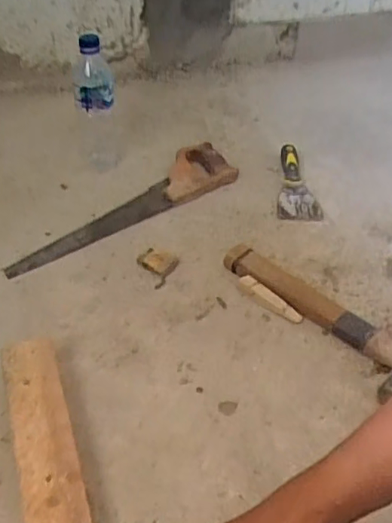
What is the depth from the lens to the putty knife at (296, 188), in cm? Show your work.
Opposite edges: (291, 144), (291, 220)
Actual size parallel to the image plane ~ 13.1 cm
Size in pixels = 220 - 144 = 76 px
Focal length ~ 540 px
Distance from the camera = focal length * actual size / size in pixels = 540 * 13.1 / 76 = 93.1 cm
